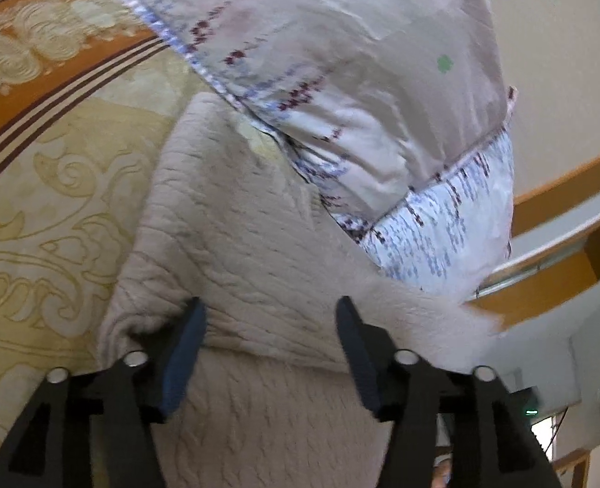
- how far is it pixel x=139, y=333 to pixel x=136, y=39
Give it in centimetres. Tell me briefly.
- The distance separating pixel x=139, y=333 and pixel x=136, y=39 is roughly 20.5 centimetres.
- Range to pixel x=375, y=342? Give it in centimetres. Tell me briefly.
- The picture puts pixel x=375, y=342 at a depth of 9.0 centimetres.
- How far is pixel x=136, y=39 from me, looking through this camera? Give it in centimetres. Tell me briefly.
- The camera is separated from pixel x=136, y=39 by 14.4 centimetres.
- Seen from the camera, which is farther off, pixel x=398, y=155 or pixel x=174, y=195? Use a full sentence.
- Of pixel x=398, y=155 and pixel x=174, y=195, the one sitting further away is pixel x=398, y=155.
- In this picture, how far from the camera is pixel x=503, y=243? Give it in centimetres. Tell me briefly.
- The distance from the camera to pixel x=503, y=243 is 55.0 centimetres.
